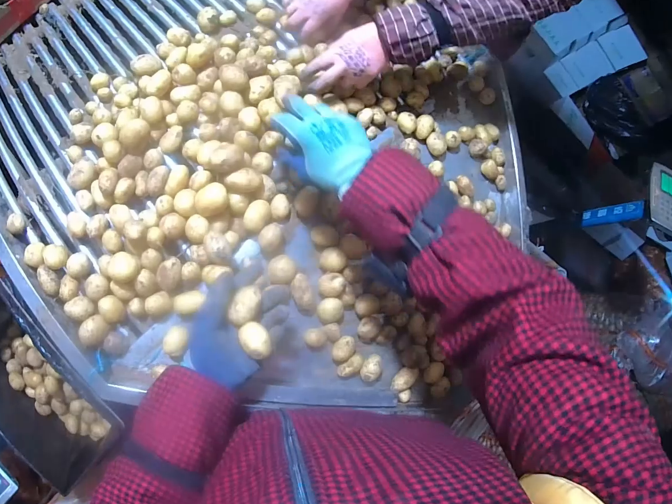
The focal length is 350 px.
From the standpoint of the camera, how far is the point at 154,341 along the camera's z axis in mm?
451

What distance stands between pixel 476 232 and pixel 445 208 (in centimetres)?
4.2

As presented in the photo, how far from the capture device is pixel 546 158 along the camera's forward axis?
1.568 m

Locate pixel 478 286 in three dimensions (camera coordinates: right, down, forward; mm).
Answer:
(124, 28, 286)

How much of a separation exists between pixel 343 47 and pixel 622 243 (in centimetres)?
182.3

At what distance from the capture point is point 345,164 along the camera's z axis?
37.4 centimetres

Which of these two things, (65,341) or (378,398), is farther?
(378,398)

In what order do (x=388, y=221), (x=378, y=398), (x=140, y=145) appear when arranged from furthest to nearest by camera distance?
(x=378, y=398) > (x=140, y=145) > (x=388, y=221)

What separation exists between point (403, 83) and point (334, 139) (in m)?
0.298

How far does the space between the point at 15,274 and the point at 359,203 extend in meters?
0.474

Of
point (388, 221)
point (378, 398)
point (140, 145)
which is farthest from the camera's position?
point (378, 398)

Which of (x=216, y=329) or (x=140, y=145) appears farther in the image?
(x=140, y=145)

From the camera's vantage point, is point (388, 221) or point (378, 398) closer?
point (388, 221)

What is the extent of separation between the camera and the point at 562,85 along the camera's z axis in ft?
5.311

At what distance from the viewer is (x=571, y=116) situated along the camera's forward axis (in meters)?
1.525

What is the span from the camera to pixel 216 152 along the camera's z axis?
42.9cm

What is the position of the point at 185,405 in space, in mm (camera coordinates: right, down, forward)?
(-151, 157, 310)

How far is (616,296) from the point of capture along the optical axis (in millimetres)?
1347

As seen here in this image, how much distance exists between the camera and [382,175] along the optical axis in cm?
33.6

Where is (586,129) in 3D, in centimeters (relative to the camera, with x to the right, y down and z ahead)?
(138.3, -68.2, 147.5)

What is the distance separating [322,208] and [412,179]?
0.674ft

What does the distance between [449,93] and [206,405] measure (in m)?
0.679

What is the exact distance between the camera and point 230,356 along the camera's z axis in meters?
0.368
